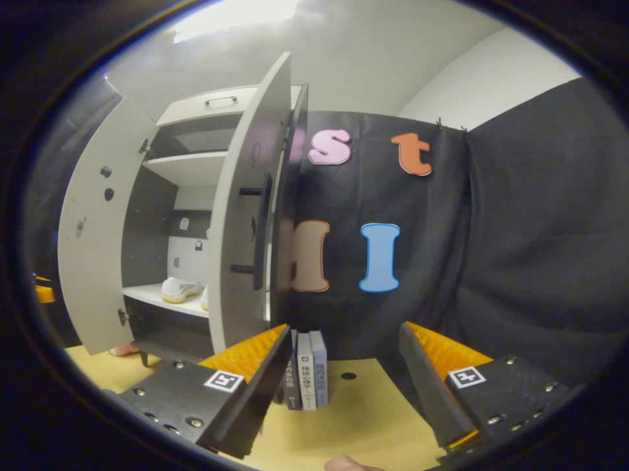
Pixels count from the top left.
Roughly how far is the spot at pixel [360, 91] from the spot at pixel [454, 357] in the actual scene?
1) 86.6 in 2) 167.7 in 3) 44.7 in
Answer:
1)
So how far is the spot at pixel [370, 305] from the spot at pixel [185, 314]?
1) 30.1 in 2) 92.3 in 3) 52.7 in 4) 17.2 in
Answer:
1)
please estimate depth for the spot at pixel [506, 330]
1) 5.5 in 2) 9.8 in 3) 17.4 in
Answer:
3)
